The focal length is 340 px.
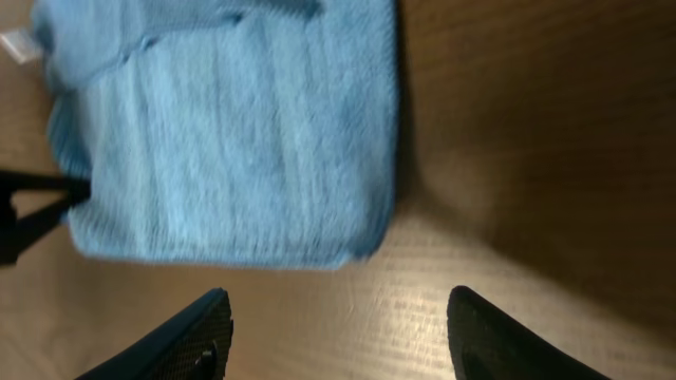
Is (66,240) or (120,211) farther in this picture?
(66,240)

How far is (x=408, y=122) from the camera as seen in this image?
12.4 centimetres

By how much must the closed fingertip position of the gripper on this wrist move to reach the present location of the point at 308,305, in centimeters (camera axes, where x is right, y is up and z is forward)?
(-1.2, -1.9, 6.4)

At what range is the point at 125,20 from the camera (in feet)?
0.72

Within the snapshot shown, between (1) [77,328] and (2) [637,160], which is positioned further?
(1) [77,328]

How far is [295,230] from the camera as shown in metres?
0.16

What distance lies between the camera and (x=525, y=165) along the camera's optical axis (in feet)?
0.34

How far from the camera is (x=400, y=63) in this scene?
0.12 metres

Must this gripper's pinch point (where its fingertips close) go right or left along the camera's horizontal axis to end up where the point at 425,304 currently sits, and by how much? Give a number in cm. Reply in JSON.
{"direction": "right", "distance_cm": 3.4}

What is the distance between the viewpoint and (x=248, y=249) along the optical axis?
0.17 m

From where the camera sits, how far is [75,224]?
26.2 centimetres

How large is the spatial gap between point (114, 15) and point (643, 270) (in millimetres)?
301

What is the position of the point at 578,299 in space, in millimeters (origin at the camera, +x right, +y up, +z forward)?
(71, -33, 100)

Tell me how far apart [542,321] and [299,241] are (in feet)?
0.32

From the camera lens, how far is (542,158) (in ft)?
0.33

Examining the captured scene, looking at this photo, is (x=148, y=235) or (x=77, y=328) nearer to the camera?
(x=148, y=235)

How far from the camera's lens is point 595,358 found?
0.323 feet

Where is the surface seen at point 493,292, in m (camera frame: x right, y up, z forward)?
(0.052, -0.035, 0.113)

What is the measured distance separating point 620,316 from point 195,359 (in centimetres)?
11.2

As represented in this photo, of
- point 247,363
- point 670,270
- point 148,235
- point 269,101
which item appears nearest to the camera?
point 670,270

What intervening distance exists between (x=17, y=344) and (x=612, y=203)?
629 mm

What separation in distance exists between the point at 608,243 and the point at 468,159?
45 mm

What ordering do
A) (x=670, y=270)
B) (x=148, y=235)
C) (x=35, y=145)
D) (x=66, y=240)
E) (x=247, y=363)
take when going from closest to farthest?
1. (x=670, y=270)
2. (x=247, y=363)
3. (x=148, y=235)
4. (x=66, y=240)
5. (x=35, y=145)

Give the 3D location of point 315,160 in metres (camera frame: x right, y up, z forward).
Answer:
(-0.008, 0.012, 0.147)

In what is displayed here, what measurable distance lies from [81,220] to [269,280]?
186mm

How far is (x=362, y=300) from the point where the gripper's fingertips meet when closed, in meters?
0.05

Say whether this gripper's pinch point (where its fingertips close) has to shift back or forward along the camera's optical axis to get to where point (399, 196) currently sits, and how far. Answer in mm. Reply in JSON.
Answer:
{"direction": "forward", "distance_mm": 34}
